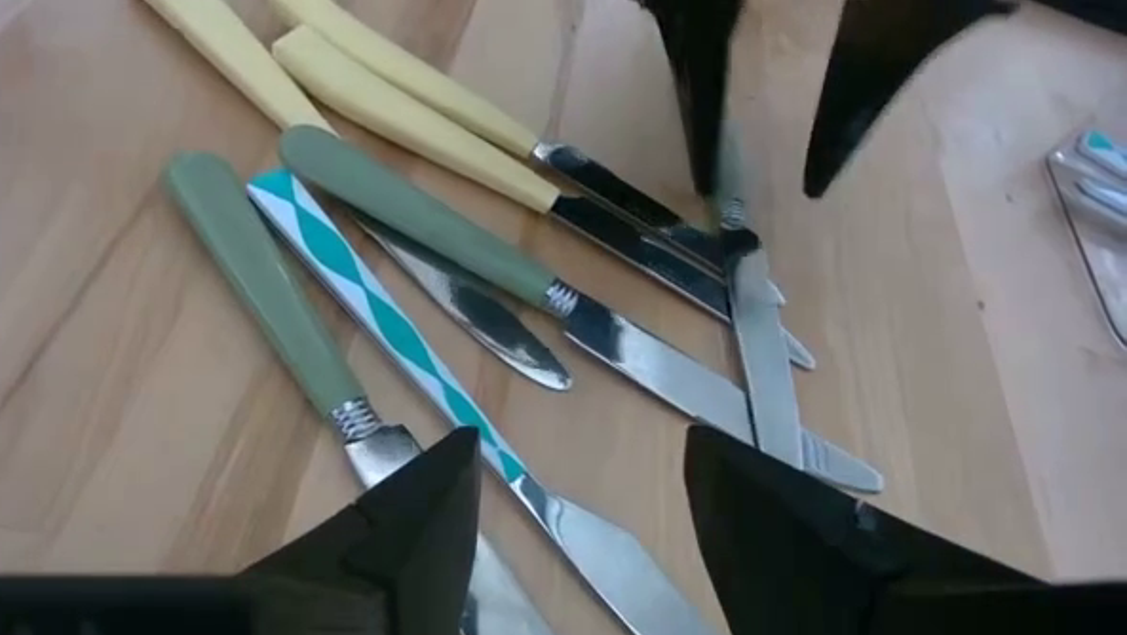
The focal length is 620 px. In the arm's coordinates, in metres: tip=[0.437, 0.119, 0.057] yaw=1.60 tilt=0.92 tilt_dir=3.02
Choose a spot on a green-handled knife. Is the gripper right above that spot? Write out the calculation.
Green-handled knife: at (504, 628)
Spot straight below the gripper: (518, 534)
Offset right in the image: about -0.004 m
Offset up in the image: about -0.023 m
Image right, in the arm's axes = (cos(yaw), sin(yaw)) = (cos(1.60), sin(1.60)) = (-0.029, 1.000)
Image up, in the arm's axes = (-sin(yaw), cos(yaw)) = (-1.000, -0.029)
Move = offset right * image right + offset up * image up = -0.004 * (-0.029, 1.000) + (-0.023) * (-1.000, -0.029) = (0.023, -0.003) m
Goal = tip + move = (0.437, 0.119) + (0.023, -0.003) = (0.460, 0.116) m
Length of the move = sqrt(0.023^2 + (-0.003)^2) = 0.023 m
Lined up (within 0.02 m)? 0.023 >= 0.02, so no
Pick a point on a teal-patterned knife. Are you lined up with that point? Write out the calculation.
Teal-patterned knife: at (609, 558)
Spot straight below the gripper: (518, 534)
Offset right in the image: about 0.025 m
Offset up in the image: about -0.005 m
Image right, in the arm's axes = (cos(yaw), sin(yaw)) = (cos(1.60), sin(1.60)) = (-0.029, 1.000)
Image up, in the arm's axes = (-sin(yaw), cos(yaw)) = (-1.000, -0.029)
Move = offset right * image right + offset up * image up = 0.025 * (-0.029, 1.000) + (-0.005) * (-1.000, -0.029) = (0.004, 0.025) m
Goal = tip + move = (0.437, 0.119) + (0.004, 0.025) = (0.441, 0.144) m
Length of the move = sqrt(0.004^2 + 0.025^2) = 0.025 m
Lined up (within 0.02 m)? 0.025 >= 0.02, so no
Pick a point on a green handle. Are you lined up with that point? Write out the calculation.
Green handle: at (200, 177)
Spot straight below the gripper: (518, 534)
Offset right in the image: about -0.099 m
Offset up in the image: about 0.094 m
Image right, in the arm's axes = (cos(yaw), sin(yaw)) = (cos(1.60), sin(1.60)) = (-0.029, 1.000)
Image up, in the arm's axes = (-sin(yaw), cos(yaw)) = (-1.000, -0.029)
Move = offset right * image right + offset up * image up = -0.099 * (-0.029, 1.000) + 0.094 * (-1.000, -0.029) = (-0.091, -0.102) m
Goal = tip + move = (0.437, 0.119) + (-0.091, -0.102) = (0.346, 0.017) m
Length of the move = sqrt((-0.091)^2 + (-0.102)^2) = 0.137 m
Lined up (within 0.02 m)? 0.137 >= 0.02, so no
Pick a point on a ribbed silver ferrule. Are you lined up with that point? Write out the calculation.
Ribbed silver ferrule: at (356, 419)
Spot straight below the gripper: (518, 534)
Offset right in the image: about -0.044 m
Offset up in the image: about 0.025 m
Image right, in the arm's axes = (cos(yaw), sin(yaw)) = (cos(1.60), sin(1.60)) = (-0.029, 1.000)
Image up, in the arm's axes = (-sin(yaw), cos(yaw)) = (-1.000, -0.029)
Move = offset right * image right + offset up * image up = -0.044 * (-0.029, 1.000) + 0.025 * (-1.000, -0.029) = (-0.024, -0.045) m
Goal = tip + move = (0.437, 0.119) + (-0.024, -0.045) = (0.413, 0.074) m
Length of the move = sqrt((-0.024)^2 + (-0.045)^2) = 0.051 m
Lined up (within 0.02 m)? 0.051 >= 0.02, so no
